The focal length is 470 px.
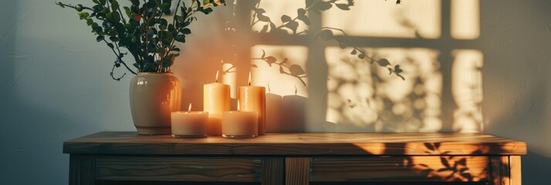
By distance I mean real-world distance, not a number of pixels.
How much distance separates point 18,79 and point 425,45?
1384mm

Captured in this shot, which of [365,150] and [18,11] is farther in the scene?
[18,11]

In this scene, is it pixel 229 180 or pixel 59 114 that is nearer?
pixel 229 180

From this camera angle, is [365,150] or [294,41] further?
[294,41]

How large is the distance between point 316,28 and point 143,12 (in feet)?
1.87

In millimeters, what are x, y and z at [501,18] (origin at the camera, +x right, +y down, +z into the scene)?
(780, -254, 1625)

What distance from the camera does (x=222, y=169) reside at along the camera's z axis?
1228 millimetres

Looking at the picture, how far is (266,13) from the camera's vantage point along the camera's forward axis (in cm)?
160

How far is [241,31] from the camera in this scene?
5.25ft

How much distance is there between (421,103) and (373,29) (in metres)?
0.30

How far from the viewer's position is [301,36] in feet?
5.26

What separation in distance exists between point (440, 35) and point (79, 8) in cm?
116

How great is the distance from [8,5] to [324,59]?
1.08 metres

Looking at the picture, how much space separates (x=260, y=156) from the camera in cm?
123

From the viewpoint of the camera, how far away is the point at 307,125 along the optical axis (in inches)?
63.1

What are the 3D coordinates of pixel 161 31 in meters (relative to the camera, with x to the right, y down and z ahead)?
(-0.33, -0.18, 1.38)

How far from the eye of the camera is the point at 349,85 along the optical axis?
1602mm

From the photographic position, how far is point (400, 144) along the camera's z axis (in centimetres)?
124

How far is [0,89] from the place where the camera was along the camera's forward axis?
159cm

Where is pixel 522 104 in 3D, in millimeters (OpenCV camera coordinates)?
(850, 41, 1621)

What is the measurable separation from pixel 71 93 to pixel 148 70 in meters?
0.38
